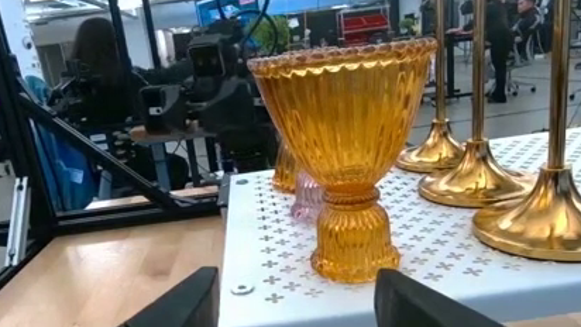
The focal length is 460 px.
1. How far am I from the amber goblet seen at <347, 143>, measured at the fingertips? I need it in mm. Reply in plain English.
From the fingertips, the distance to the amber goblet seen at <347, 143> comes to 76 mm.
